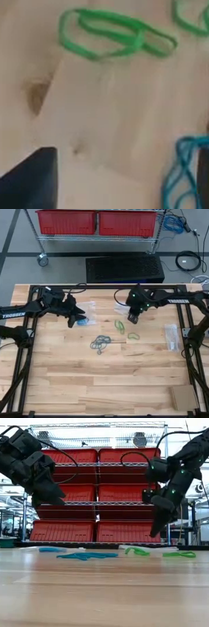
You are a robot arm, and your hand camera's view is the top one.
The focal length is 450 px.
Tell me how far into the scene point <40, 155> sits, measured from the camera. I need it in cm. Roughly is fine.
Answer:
about 10cm
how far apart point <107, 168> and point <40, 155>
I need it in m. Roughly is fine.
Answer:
about 0.17m
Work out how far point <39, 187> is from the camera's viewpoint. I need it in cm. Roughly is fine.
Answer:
about 8cm
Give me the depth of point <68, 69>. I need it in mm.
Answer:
about 297mm
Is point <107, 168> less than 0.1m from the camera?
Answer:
no
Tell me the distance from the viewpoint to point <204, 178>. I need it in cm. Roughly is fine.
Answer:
about 10cm
